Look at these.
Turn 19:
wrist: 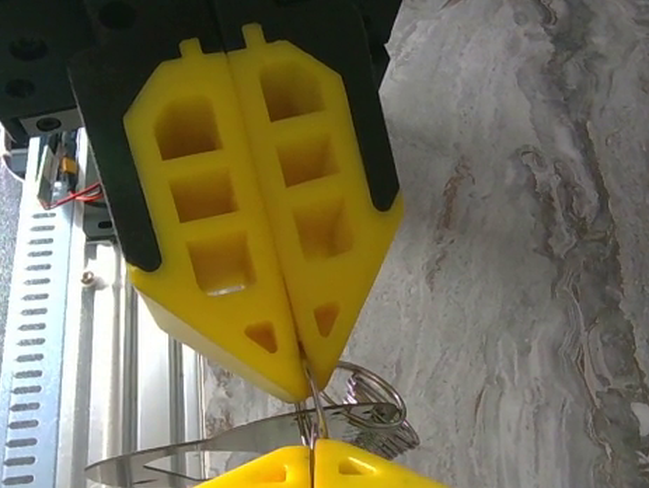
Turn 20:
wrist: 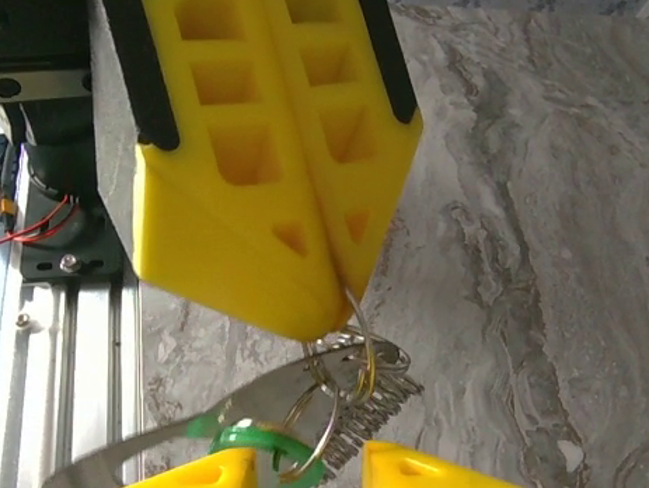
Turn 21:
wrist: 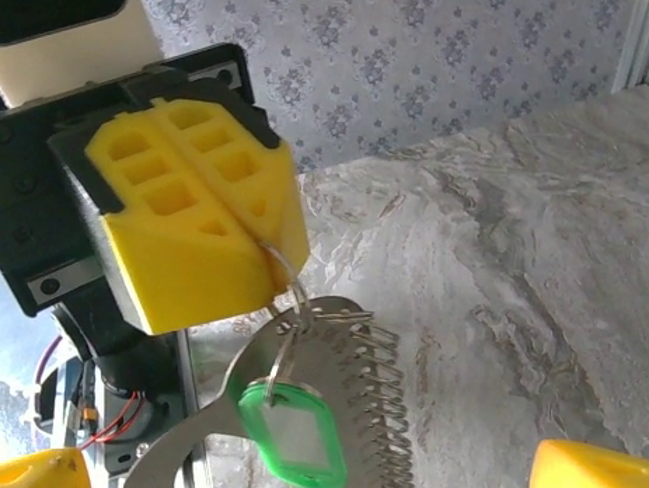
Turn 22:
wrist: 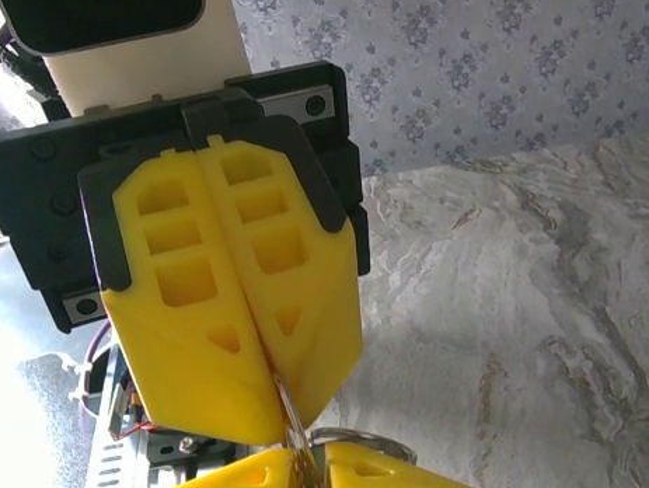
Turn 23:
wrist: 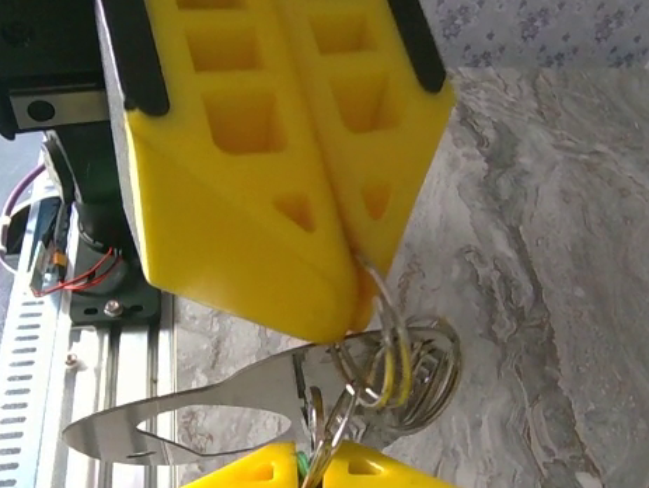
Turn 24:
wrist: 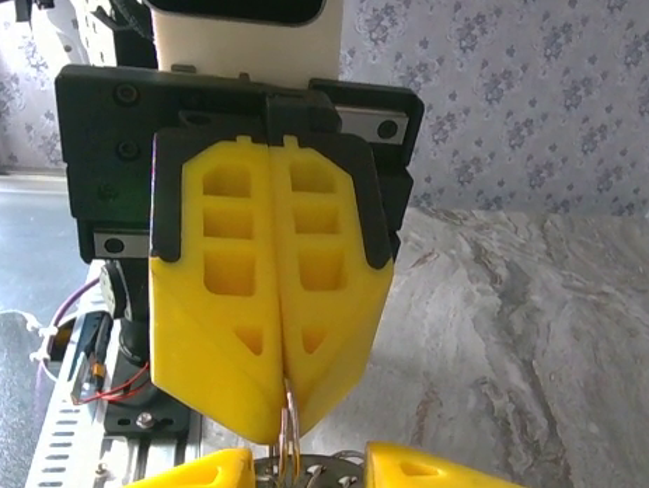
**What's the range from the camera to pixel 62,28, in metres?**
0.426 m

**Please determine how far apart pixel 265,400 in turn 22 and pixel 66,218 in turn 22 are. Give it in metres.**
0.083 m

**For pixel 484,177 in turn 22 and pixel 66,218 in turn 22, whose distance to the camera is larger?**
pixel 484,177 in turn 22

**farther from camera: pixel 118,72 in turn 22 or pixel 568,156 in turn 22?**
pixel 568,156 in turn 22

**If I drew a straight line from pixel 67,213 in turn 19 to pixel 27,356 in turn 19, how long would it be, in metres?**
0.110 m

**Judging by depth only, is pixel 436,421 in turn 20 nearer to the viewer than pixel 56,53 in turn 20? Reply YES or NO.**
NO

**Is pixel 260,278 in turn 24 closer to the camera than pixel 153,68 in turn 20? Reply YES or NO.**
NO

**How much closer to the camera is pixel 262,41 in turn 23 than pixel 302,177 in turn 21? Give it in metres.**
0.642 m

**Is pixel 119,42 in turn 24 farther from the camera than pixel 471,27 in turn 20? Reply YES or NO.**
NO

